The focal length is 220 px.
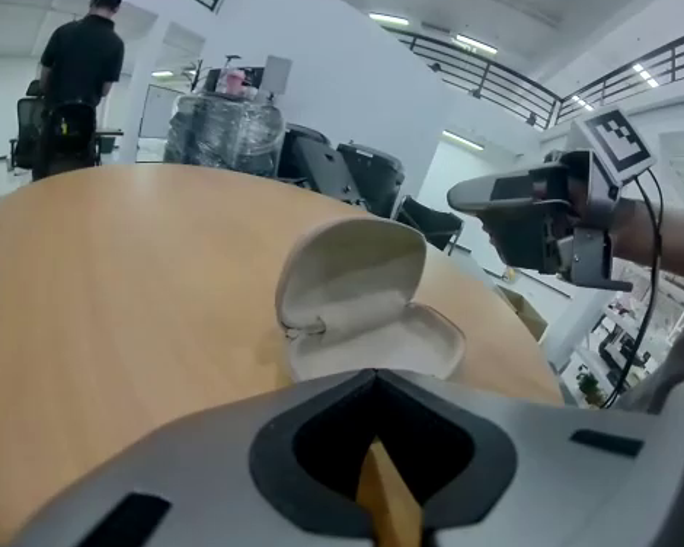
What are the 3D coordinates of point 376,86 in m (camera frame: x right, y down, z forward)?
(0.314, -2.003, 1.876)

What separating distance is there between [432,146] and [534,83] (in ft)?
9.13

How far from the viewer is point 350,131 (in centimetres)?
213.7

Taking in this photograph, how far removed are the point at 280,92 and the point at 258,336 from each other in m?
2.75

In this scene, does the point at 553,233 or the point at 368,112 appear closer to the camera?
the point at 553,233

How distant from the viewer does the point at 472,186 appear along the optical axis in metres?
0.17

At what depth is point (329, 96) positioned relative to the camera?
1996 millimetres

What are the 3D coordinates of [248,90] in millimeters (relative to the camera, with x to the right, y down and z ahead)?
(-604, -1090, 1056)

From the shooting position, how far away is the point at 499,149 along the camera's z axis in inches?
134.62

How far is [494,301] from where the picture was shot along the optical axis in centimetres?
38.9

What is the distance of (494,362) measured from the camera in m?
0.21

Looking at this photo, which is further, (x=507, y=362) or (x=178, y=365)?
(x=507, y=362)

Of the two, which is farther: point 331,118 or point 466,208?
point 331,118

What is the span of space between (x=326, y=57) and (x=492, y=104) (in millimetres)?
2796

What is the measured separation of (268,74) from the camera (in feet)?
5.87

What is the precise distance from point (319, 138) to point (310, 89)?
93.4cm

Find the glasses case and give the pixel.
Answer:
[355, 298]

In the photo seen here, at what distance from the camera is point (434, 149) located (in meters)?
2.08
